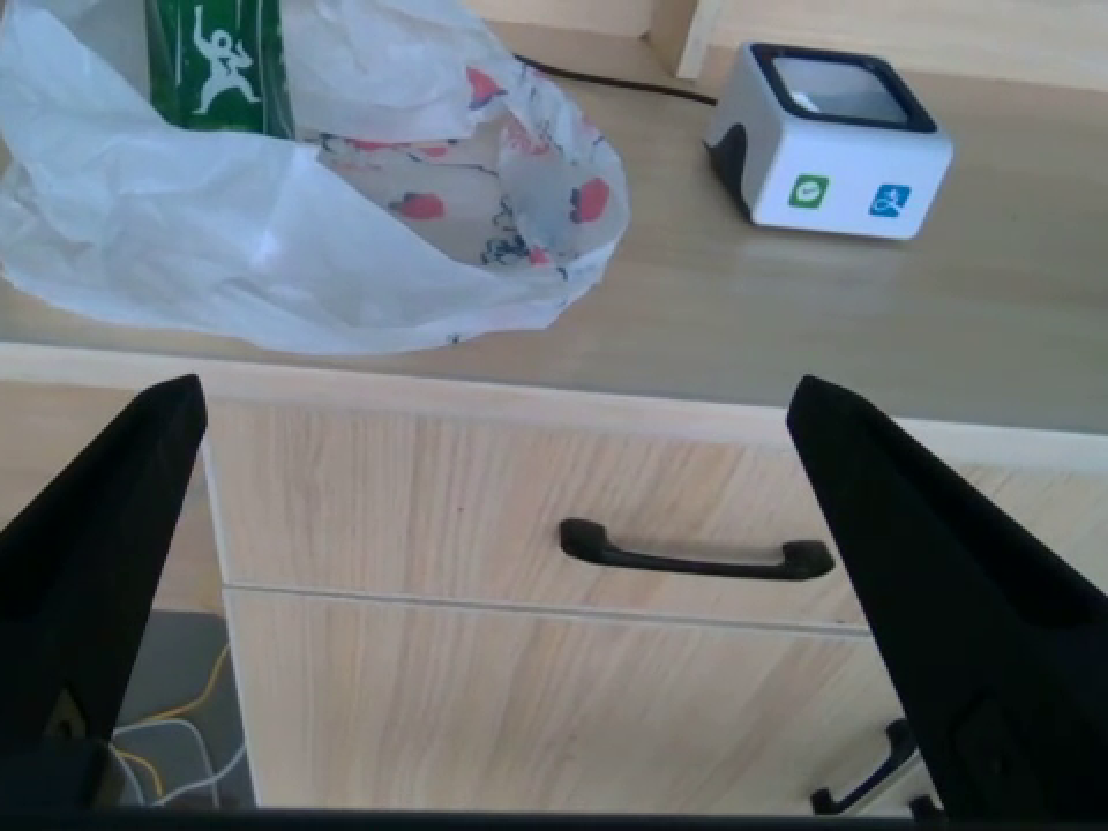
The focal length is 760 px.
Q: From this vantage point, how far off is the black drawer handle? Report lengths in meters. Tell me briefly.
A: 0.336 m, roughly.
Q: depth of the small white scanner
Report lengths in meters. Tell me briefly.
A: Depth: 0.379 m.
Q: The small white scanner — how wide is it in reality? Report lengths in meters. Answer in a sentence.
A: I'd put it at 0.127 m.
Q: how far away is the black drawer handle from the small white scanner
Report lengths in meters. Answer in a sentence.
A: It comes to 0.225 m.
